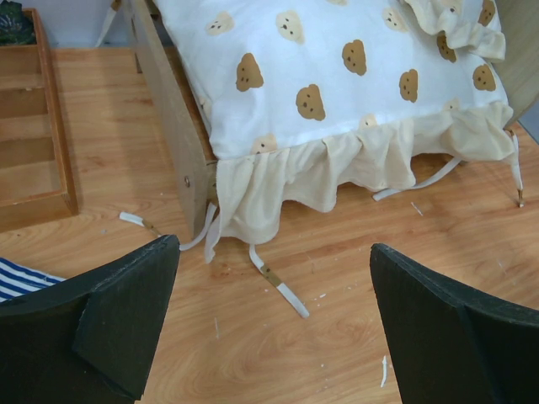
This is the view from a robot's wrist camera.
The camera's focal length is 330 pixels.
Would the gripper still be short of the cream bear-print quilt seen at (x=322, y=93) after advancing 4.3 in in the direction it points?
yes
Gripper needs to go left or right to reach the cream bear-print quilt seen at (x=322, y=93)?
right
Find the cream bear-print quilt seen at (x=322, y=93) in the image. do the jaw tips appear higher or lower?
lower
